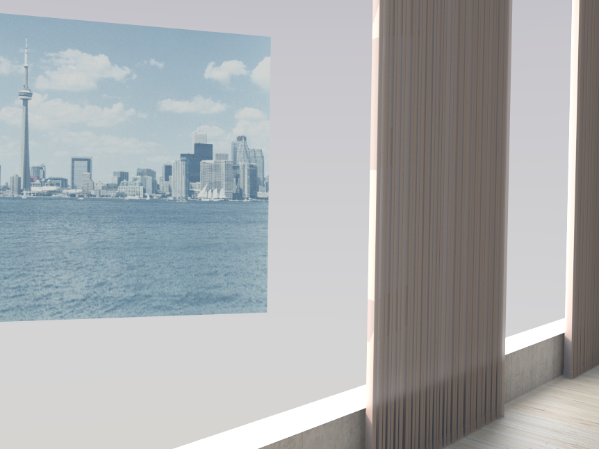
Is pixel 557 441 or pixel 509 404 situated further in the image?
pixel 509 404

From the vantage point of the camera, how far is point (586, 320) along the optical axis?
3.99 m

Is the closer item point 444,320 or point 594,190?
point 444,320

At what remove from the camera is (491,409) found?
9.95ft

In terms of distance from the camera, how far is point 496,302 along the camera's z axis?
304cm

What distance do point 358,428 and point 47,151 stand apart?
30.1 meters

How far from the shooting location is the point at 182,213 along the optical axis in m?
31.5

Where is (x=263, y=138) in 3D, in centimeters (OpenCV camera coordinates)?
(-191, -457, 3266)

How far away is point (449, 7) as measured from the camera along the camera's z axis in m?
2.62

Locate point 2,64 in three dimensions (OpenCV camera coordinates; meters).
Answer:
(-14.12, -7.58, 28.70)

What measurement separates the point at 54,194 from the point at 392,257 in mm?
29972

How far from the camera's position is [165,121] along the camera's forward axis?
31079mm

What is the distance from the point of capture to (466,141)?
2.77m

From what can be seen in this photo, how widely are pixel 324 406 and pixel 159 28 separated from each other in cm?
3115

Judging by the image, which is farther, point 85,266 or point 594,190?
point 85,266

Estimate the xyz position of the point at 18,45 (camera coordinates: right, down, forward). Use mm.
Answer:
(-13445, -8561, 28895)

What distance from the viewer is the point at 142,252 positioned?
31030 millimetres

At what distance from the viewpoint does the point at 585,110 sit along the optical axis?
385 centimetres

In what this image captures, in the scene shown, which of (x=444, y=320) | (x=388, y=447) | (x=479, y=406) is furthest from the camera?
(x=479, y=406)

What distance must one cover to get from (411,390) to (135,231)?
2968 centimetres

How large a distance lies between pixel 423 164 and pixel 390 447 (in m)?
1.12

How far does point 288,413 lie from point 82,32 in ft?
102

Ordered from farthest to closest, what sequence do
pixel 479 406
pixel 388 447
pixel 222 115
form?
pixel 222 115
pixel 479 406
pixel 388 447
